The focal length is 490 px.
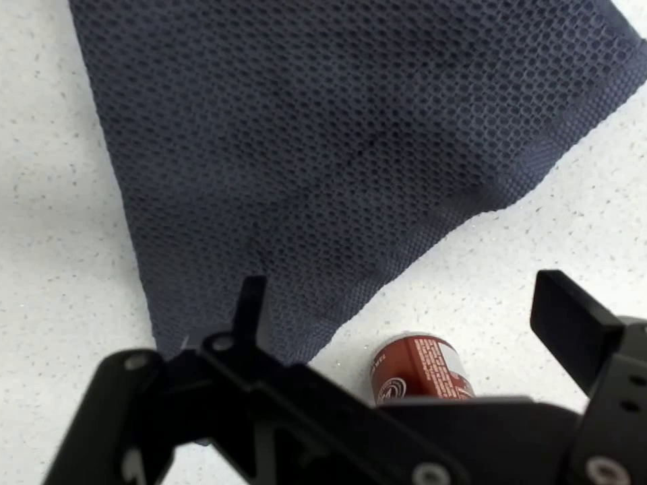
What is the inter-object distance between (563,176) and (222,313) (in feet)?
0.636

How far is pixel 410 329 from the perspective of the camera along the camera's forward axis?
30.6cm

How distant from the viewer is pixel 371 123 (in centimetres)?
22.9

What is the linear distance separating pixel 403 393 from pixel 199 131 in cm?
17.2

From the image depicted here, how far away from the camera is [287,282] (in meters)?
0.270

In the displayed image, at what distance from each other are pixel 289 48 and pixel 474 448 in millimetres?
181

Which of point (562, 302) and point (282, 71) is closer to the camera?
point (562, 302)

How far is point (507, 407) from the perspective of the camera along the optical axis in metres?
0.093

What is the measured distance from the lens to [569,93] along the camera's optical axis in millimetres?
225

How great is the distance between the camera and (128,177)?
22.2 cm

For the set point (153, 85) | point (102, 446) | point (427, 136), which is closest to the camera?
point (102, 446)

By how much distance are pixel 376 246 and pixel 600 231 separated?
5.00 inches

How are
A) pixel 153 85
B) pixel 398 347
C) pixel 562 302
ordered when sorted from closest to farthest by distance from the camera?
pixel 562 302 < pixel 153 85 < pixel 398 347

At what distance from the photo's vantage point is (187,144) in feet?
0.733

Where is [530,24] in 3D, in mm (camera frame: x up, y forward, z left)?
(92, 208, -87)

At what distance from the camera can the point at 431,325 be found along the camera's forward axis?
0.305 meters

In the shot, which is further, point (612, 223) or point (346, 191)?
point (612, 223)

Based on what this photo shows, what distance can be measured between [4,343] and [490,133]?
0.299 metres

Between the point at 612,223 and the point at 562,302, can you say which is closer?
the point at 562,302

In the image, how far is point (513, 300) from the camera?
0.982 ft

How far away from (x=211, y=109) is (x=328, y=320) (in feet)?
0.458

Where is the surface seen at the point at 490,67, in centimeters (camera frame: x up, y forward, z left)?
(7.7, 21.9, -7.4)

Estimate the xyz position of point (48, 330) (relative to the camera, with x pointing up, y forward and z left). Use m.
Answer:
(-0.053, 0.291, 0.165)
